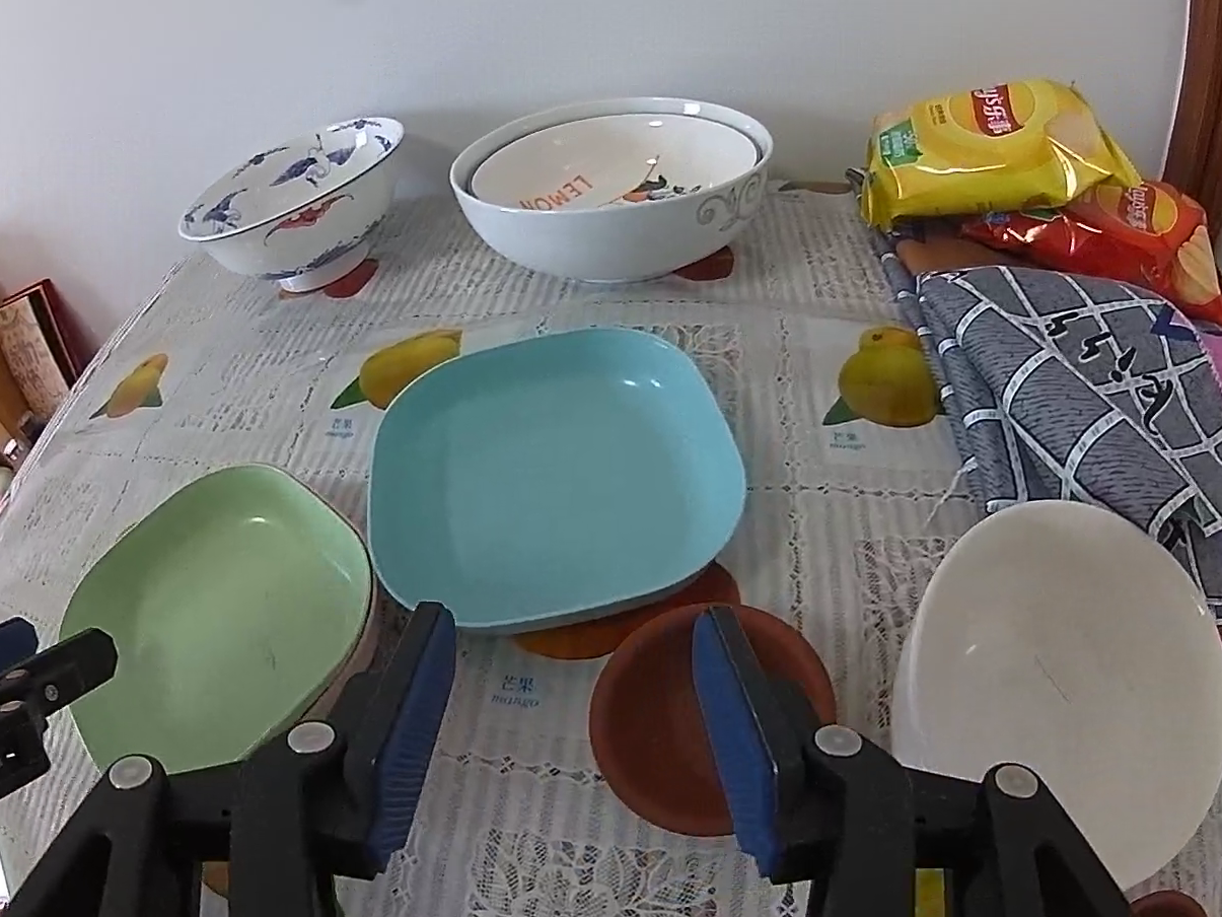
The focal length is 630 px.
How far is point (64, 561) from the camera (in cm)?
28.0
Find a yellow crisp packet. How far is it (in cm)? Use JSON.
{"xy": [988, 152], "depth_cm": 27.8}
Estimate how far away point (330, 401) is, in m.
0.318
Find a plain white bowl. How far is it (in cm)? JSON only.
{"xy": [1059, 685], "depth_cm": 16.9}
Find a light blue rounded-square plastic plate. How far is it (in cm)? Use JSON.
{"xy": [556, 477], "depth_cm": 26.5}
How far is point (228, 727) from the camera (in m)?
0.202
